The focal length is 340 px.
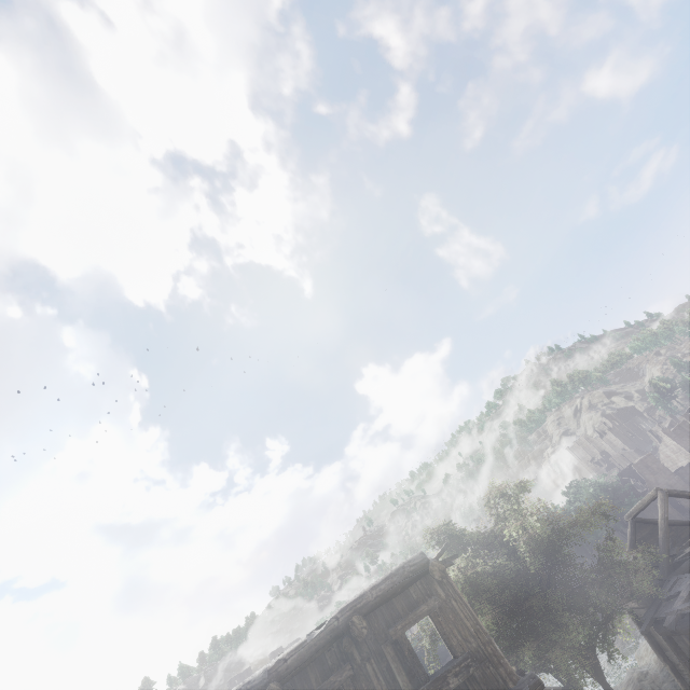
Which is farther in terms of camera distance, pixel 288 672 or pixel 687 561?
pixel 687 561

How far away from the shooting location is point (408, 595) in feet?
27.3

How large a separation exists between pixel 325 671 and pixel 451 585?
11.1 feet

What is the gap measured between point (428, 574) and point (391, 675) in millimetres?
2113

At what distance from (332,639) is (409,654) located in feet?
5.65

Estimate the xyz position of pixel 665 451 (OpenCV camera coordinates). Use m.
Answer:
(59.06, 19.56, 63.53)

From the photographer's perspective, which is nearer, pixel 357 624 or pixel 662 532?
pixel 357 624

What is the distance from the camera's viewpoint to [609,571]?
1814 centimetres

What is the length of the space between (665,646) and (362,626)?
2308cm

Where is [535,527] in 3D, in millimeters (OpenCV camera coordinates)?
(8739, 8392, 15844)

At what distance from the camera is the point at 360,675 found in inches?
295

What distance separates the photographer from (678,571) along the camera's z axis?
17859mm

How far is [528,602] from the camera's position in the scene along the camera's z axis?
17.1 m

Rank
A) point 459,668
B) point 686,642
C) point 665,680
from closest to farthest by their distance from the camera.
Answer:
1. point 459,668
2. point 686,642
3. point 665,680

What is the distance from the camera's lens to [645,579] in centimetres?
1656

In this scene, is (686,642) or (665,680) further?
(665,680)

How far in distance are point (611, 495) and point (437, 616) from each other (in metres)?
67.9

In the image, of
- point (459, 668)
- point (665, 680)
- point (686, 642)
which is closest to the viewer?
point (459, 668)

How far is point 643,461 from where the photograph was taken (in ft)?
195

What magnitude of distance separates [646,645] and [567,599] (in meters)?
12.8

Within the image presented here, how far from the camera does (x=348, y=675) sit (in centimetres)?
745

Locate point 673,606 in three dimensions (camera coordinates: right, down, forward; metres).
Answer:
(14.27, 11.37, 15.00)

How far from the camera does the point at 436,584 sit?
27.6 ft
